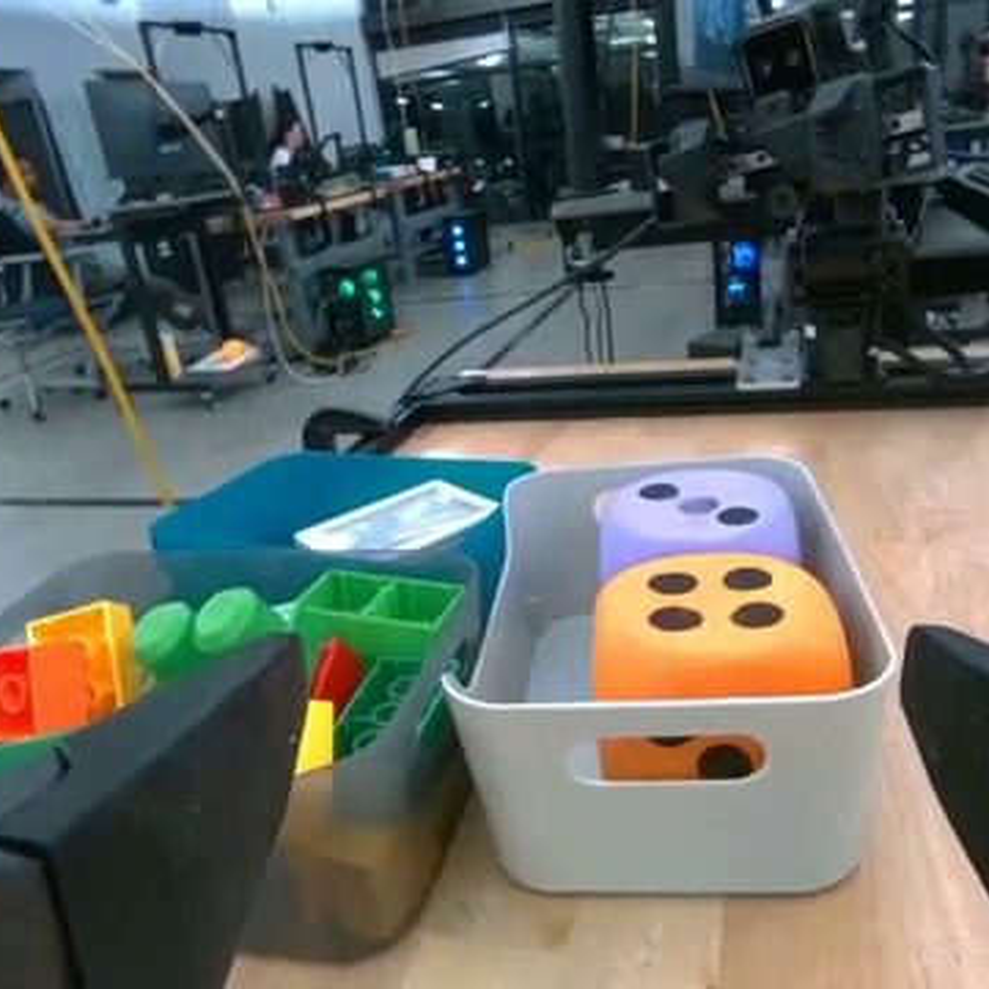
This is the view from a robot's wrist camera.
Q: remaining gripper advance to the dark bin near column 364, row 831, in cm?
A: 11.8
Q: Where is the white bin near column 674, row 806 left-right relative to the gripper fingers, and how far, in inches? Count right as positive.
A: 1.5
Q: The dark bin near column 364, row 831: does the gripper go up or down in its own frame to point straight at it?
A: down
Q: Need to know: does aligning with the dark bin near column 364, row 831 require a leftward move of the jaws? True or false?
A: true
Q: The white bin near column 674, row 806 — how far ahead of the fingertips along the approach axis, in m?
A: 0.126
